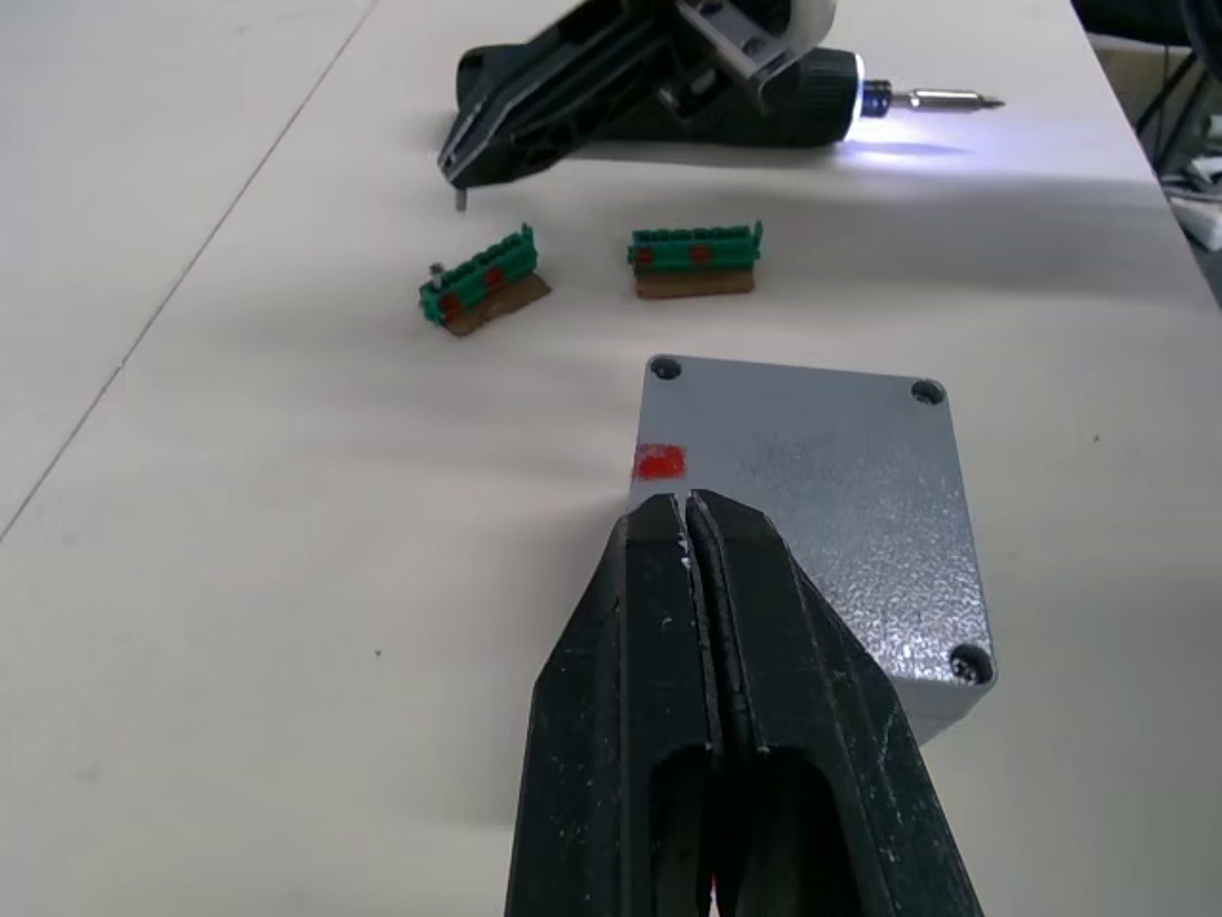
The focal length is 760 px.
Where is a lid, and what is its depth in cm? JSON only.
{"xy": [821, 505], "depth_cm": 14.7}
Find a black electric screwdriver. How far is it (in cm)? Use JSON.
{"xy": [814, 100], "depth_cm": 27.8}
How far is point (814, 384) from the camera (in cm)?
16.9
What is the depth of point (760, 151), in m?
0.304
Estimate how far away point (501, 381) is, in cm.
23.9
